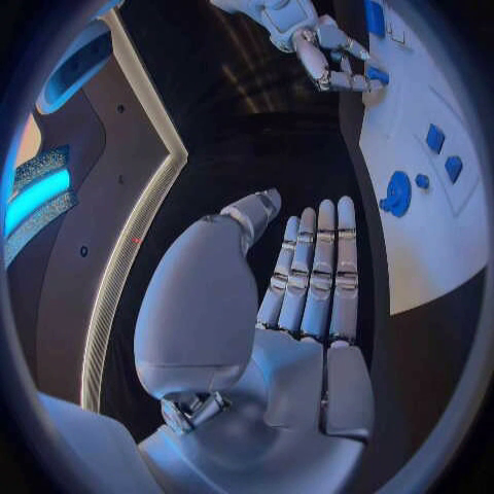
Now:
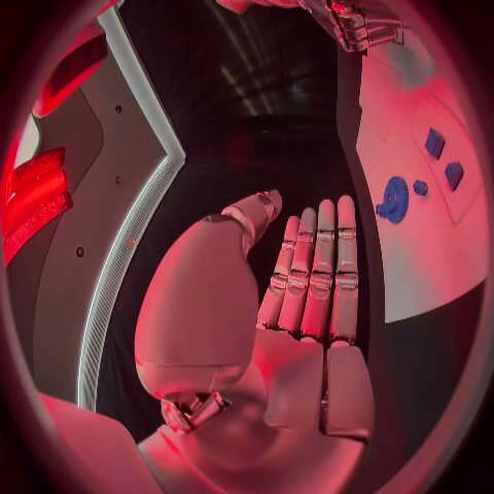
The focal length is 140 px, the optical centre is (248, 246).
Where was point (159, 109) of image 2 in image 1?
[160, 109]
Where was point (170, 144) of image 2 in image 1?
[172, 143]
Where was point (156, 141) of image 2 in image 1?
[159, 140]
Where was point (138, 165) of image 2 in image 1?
[140, 164]
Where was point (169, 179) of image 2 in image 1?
[171, 178]
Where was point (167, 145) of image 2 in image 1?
[169, 144]
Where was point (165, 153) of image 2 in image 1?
[167, 152]
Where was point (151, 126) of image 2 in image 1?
[153, 125]
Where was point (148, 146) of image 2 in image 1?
[150, 146]
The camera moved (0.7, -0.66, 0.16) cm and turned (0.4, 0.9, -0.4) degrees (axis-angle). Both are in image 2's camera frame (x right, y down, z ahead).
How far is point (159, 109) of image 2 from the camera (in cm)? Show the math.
In image 1: (160, 109)
Lens distortion: too large to triangulate
Estimated depth ≈ 120.4 cm
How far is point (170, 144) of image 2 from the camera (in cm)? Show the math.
In image 1: (172, 143)
Lens distortion: too large to triangulate
Estimated depth ≈ 142.0 cm
